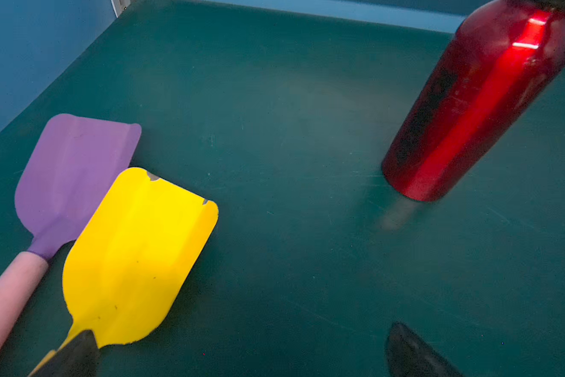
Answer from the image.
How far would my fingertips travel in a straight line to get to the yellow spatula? 0.083 m
